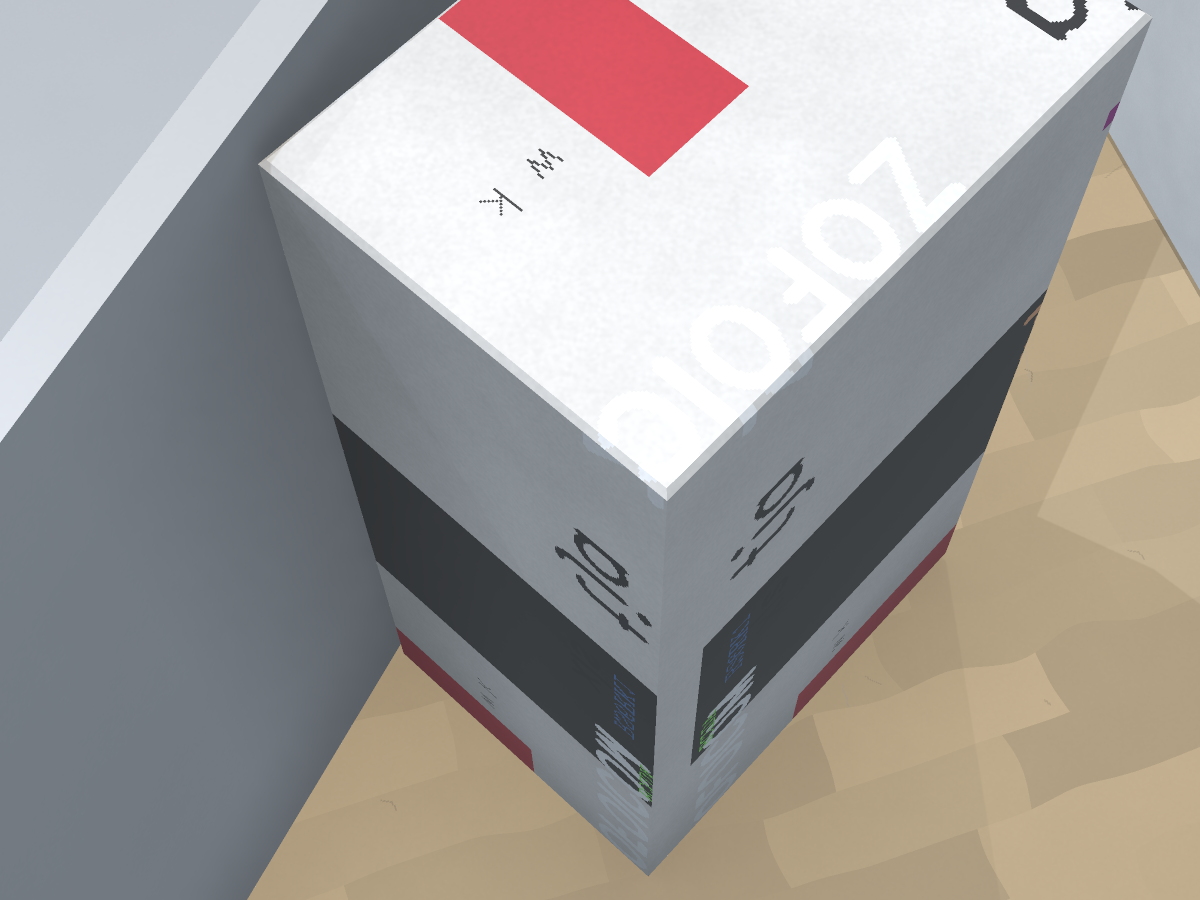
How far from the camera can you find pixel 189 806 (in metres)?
0.29

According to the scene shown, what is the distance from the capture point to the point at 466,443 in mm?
236

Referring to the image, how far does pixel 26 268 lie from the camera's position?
40.2cm

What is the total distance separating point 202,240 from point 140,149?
21.1cm

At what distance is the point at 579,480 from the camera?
0.702 ft

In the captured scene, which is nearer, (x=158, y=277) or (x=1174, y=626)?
(x=158, y=277)

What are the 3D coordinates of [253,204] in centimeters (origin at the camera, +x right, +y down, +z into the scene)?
(-4.2, -3.0, 22.5)

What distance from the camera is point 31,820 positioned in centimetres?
24.1

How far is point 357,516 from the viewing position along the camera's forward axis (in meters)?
0.31

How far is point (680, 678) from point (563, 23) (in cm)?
9.1

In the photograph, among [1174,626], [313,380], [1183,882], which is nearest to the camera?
[313,380]

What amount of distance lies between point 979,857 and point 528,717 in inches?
3.57

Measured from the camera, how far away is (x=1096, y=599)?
36.8 centimetres

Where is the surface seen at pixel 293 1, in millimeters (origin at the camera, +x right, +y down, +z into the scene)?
(-36, -53, 221)

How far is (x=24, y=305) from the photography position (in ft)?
1.30

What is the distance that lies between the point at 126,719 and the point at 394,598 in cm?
8.3

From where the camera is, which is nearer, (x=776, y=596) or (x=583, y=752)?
(x=776, y=596)
